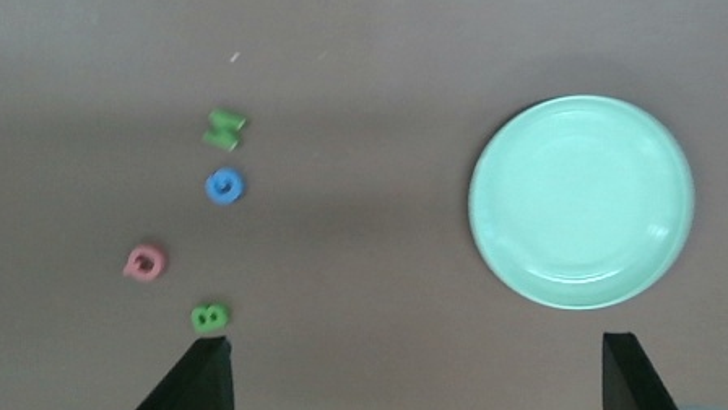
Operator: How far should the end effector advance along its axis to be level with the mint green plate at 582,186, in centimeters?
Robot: 42 centimeters
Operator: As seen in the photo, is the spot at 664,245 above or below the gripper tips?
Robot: above
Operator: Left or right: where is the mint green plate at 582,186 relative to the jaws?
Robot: right
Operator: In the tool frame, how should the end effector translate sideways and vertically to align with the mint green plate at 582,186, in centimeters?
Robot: 13 centimeters to the right and 5 centimeters down
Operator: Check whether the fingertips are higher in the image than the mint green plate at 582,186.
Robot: no
